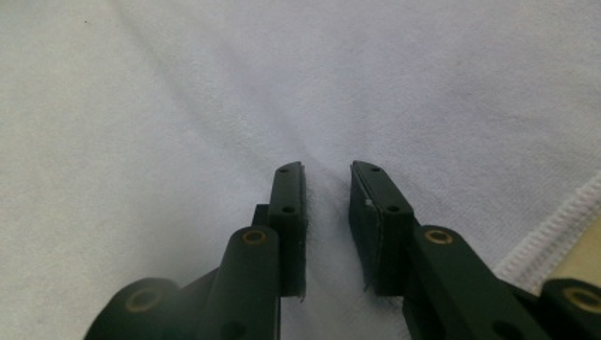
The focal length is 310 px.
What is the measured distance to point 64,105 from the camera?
172mm

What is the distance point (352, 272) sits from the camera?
0.316 ft

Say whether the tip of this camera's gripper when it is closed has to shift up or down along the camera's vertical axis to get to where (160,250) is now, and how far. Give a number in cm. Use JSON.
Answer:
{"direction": "down", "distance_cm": 2.2}

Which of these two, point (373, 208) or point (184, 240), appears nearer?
point (373, 208)

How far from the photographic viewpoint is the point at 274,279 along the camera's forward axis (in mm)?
57

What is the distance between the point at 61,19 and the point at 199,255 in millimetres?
198

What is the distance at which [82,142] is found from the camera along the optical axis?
0.155 metres

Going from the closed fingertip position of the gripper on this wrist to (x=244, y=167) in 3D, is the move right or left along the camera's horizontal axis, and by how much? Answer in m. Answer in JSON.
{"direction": "left", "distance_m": 0.032}

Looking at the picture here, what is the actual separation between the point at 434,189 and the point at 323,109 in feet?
0.199

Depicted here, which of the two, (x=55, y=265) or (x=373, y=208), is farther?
(x=55, y=265)

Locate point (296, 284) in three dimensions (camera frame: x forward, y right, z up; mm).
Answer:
(79, -1, -29)

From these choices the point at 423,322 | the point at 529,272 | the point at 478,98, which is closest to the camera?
the point at 423,322

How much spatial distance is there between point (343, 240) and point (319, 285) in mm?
16

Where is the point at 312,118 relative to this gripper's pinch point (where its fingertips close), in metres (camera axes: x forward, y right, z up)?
(0.030, -0.003, 0.030)

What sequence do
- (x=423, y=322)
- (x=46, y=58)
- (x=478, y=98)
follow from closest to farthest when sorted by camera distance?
(x=423, y=322)
(x=478, y=98)
(x=46, y=58)

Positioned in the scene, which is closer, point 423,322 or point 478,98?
point 423,322

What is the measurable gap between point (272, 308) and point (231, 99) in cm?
11.6

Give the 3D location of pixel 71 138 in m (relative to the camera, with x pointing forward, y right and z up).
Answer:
(0.159, -0.119, 0.016)

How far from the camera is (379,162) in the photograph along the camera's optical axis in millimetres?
128

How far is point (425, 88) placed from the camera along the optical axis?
0.146 meters

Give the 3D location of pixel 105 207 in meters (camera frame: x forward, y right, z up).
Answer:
(0.128, -0.081, -0.016)

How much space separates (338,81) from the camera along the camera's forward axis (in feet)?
0.503

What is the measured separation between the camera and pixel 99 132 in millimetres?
157

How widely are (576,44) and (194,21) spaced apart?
19.5cm

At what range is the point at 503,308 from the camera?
49mm

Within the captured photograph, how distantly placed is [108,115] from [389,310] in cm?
16.2

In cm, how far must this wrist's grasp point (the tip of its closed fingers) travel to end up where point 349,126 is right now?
3.8
